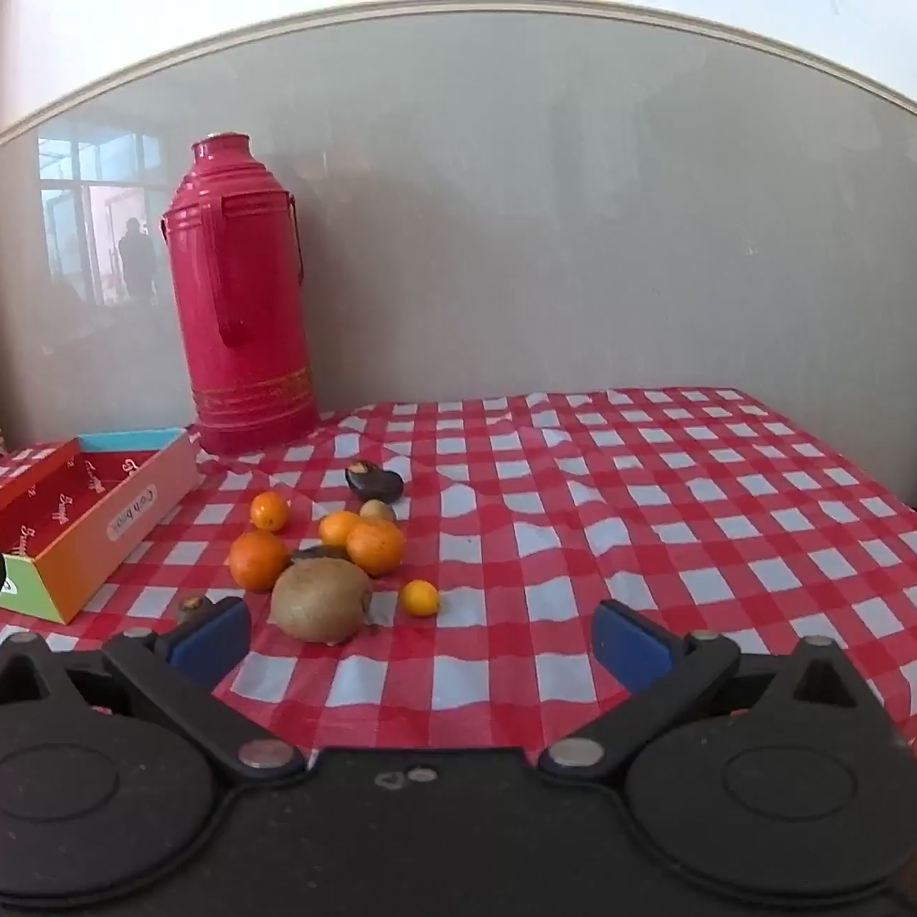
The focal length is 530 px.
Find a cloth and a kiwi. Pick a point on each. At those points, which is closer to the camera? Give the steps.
Cloth: pixel (692, 507), depth ≈ 40.1 cm
Kiwi: pixel (320, 599), depth ≈ 27.6 cm
Comparison: 27.6 < 40.1
Answer: kiwi
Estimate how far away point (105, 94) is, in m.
0.504
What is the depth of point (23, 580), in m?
0.287
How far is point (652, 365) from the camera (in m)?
0.662
